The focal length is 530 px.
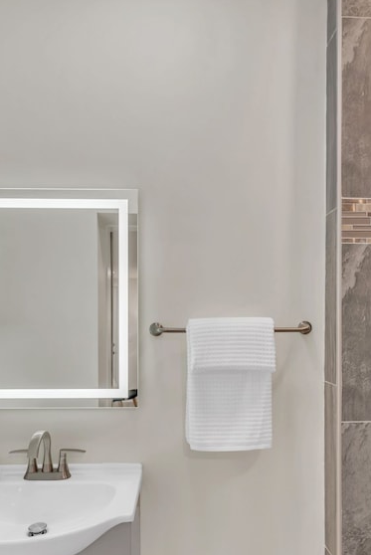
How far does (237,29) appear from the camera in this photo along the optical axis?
1877mm

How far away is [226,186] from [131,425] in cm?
85

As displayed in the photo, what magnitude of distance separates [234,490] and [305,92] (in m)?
1.35

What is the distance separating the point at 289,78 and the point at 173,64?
0.39m

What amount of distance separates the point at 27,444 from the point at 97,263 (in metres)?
0.65

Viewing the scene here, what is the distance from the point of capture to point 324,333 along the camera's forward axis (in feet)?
5.87

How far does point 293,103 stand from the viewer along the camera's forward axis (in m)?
1.86

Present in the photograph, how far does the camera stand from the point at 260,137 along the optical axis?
1848 millimetres

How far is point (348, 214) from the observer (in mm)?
1708

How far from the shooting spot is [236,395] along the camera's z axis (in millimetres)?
1654

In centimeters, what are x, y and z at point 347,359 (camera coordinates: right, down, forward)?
(50, 26, 166)

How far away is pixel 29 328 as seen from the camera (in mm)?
1734

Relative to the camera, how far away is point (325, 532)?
1725 mm

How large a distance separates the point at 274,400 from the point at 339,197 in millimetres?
685

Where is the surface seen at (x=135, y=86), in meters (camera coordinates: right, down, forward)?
(-0.17, -0.62, 1.85)

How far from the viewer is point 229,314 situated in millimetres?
1785

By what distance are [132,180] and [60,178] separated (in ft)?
0.79

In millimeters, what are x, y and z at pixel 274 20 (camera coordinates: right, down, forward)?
(290, -839, 1885)
